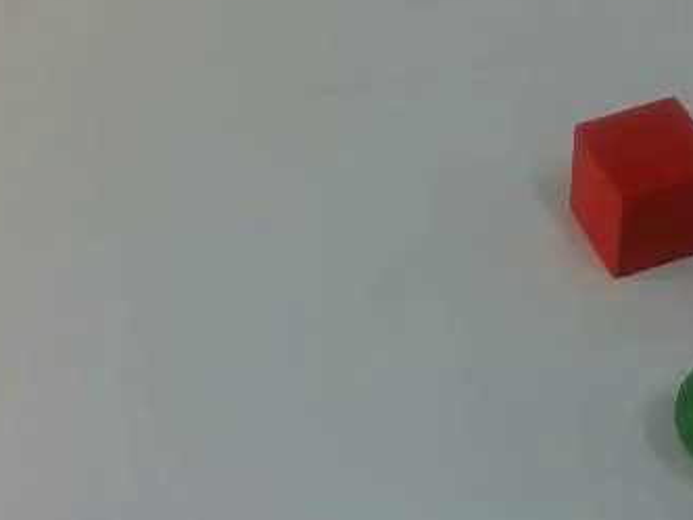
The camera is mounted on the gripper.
[request] Please determine whether the surface at [128, 163] is closer to the camera than the red cube at [648, 184].
1) No
2) Yes
[reply] 1) No
[request] Which is closer to the camera if you compare the surface at [180, 435] and the surface at [355, 207]?
1) the surface at [355, 207]
2) the surface at [180, 435]
[reply] 2) the surface at [180, 435]
[request] How far is the surface at [161, 341] from me, looking through this camera?
1) 131.8 centimetres
2) 84.2 centimetres
3) 206.3 centimetres
4) 53.8 centimetres
[reply] 4) 53.8 centimetres
[request] Report the depth value at the surface at [445, 418].
1) 31.8 centimetres
2) 49.5 centimetres
[reply] 2) 49.5 centimetres
[request] The surface at [203, 341] is how far from the camera?
1) 37.1 centimetres
2) 77.3 centimetres
3) 53.5 centimetres
[reply] 3) 53.5 centimetres
[request] Looking at this photo, what's the depth of the surface at [193, 153]?
1) 62.3 centimetres
2) 88.7 centimetres
[reply] 1) 62.3 centimetres
[request] need distance the surface at [180, 435] to the red cube at [648, 184]
1) 41.3 centimetres
2) 21.0 centimetres
[reply] 2) 21.0 centimetres
